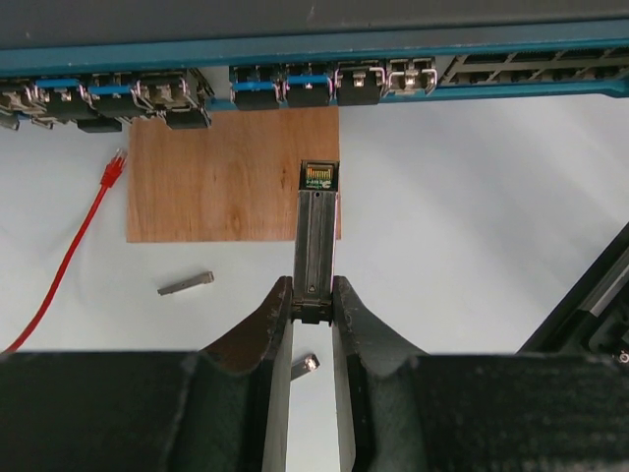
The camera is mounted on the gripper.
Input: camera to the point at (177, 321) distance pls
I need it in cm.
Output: 39.9 centimetres
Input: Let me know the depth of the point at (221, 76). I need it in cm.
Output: 11.7 centimetres
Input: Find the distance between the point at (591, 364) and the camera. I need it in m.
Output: 0.034 metres
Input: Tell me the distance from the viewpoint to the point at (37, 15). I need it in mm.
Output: 99 millimetres
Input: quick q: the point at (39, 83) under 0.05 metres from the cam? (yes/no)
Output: no
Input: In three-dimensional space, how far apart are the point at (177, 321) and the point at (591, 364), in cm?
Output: 41.0 centimetres
